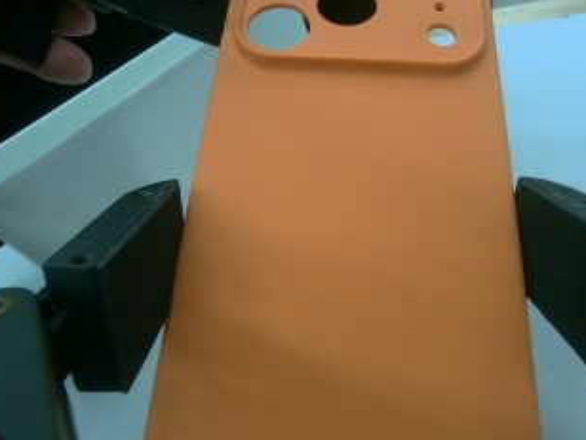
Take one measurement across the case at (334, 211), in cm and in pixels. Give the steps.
True span ≈ 7.2 cm
Edge pixels: (189, 211), (514, 211)
Apparent span = 514 - 189 = 325 px
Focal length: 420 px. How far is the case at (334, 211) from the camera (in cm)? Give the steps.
Depth = focal length * true span / apparent span = 420 * 7.2 / 325 = 9.3 cm
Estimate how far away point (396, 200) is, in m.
0.092
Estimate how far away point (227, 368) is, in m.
0.082
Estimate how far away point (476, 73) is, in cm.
10.1
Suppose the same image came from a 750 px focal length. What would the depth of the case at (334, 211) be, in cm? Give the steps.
Depth = focal length * true span / apparent span = 750 * 7.2 / 325 = 16.6 cm
